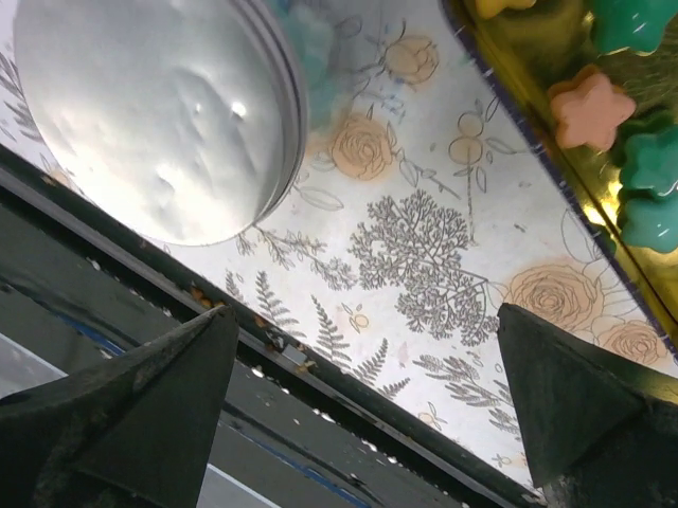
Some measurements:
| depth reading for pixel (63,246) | 27.6 centimeters |
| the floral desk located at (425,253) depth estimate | 20.2 centimeters |
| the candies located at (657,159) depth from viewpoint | 13.6 centimeters |
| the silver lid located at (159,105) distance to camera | 12.7 centimeters |
